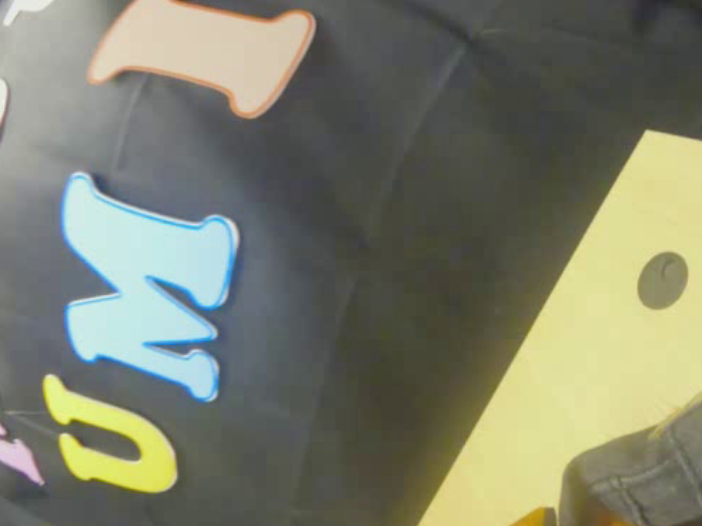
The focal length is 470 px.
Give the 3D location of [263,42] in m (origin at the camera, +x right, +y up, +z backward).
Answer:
(-0.147, 0.305, -0.514)

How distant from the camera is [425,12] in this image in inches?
19.15

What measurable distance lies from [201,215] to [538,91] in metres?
0.48

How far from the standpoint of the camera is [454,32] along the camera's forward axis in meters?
0.50

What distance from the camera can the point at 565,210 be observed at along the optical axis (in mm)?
589

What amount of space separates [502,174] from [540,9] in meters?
0.26

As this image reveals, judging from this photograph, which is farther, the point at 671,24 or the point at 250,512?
the point at 250,512

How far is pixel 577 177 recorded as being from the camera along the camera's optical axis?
56.9cm

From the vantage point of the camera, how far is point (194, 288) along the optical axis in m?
0.67

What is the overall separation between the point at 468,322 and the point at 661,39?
22.06 inches

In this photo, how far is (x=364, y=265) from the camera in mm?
637

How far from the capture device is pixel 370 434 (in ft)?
2.44

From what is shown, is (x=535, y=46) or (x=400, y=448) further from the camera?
(x=400, y=448)

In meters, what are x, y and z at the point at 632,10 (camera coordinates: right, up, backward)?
(0.320, 0.415, -0.455)

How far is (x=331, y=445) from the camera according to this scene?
75.8cm

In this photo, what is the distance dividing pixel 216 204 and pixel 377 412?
447 mm

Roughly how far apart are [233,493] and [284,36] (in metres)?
0.86

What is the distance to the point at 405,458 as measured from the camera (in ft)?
2.49

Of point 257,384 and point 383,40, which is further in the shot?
point 257,384

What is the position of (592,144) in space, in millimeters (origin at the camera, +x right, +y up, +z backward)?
(314, 196, -548)

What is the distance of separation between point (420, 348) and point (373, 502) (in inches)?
15.85
